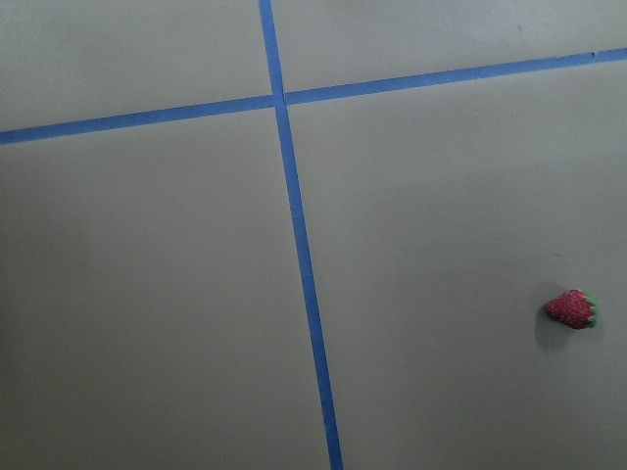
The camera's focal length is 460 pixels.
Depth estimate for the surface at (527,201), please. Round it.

0.37 m from the camera.

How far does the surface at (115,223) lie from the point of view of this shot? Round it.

Looks like 0.35 m.

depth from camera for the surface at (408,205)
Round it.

It's 0.37 m away.

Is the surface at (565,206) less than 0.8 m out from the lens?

Yes

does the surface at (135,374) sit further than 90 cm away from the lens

No

